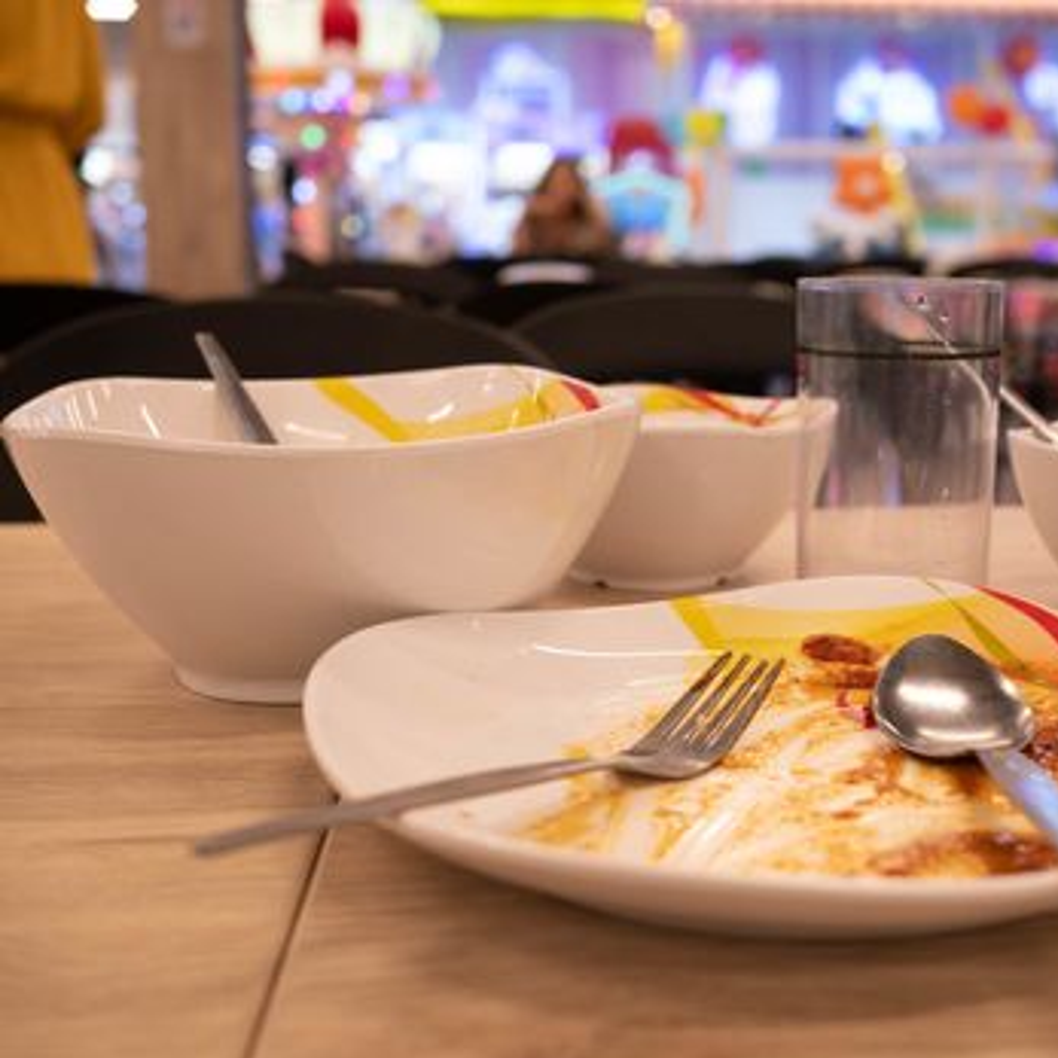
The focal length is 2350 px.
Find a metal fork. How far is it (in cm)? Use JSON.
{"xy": [647, 757], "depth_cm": 54.1}
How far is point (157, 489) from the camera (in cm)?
59.4
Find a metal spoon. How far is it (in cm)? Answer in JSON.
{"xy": [995, 730], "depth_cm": 56.3}
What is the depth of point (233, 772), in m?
0.587
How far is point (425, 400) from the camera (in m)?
0.755
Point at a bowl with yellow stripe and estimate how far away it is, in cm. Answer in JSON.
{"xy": [702, 486], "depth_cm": 76.4}
